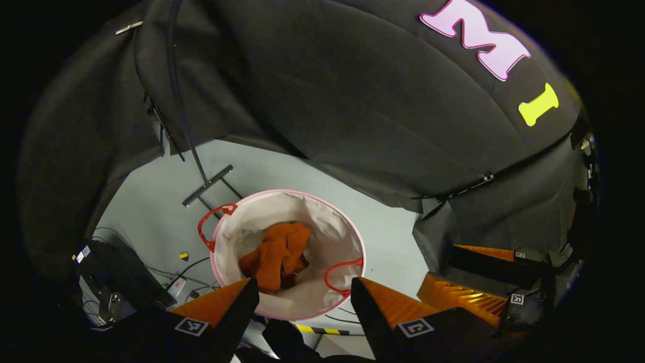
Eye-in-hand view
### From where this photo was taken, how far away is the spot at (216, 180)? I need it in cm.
Around 88.9 centimeters

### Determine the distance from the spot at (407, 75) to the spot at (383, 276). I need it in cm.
Around 109.1 centimeters

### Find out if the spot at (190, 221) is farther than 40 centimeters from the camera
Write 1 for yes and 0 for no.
1

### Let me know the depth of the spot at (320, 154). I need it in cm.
Around 97.7 centimeters

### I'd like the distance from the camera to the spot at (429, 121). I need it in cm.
Around 59.0 centimeters

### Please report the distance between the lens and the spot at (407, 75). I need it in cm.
Around 47.7 centimeters

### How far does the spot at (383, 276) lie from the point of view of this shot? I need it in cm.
Around 96.1 centimeters

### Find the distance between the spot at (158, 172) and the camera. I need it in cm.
Around 78.2 centimeters

